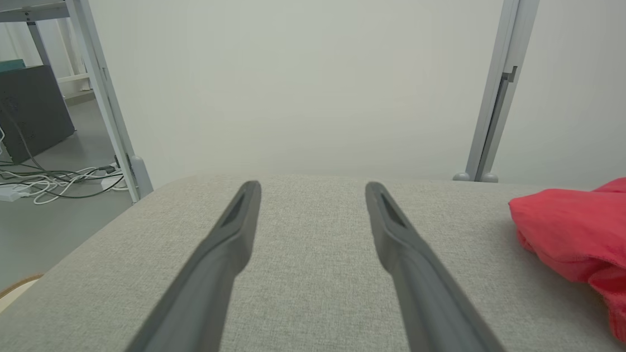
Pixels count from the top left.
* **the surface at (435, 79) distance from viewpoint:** 23.9 inches
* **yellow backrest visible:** no
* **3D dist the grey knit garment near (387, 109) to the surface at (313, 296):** grey knit garment not found
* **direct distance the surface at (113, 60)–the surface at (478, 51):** 36.2 inches
